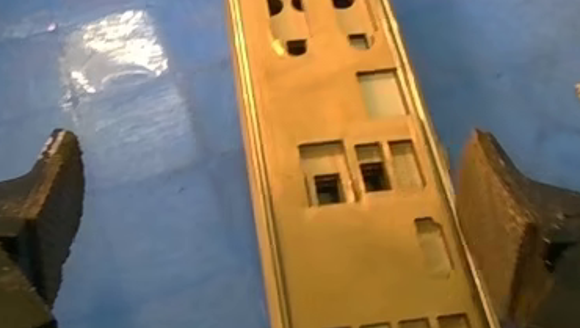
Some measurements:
Checking: how far is the spot at 474,308 from my camera right now (mm)?
153mm
What distance separates the spot at 417,88 from the camera (mm)?
181mm
Which would the camera see as farther away: the spot at 13,317 or the spot at 574,104?
the spot at 574,104
What's the depth to the spot at 101,104 (mm)?
196mm
Give me the range from the camera to the spot at 361,25. [mm]
196mm
Could you estimate how far the spot at 168,115 is from the camera (mm)?
195mm
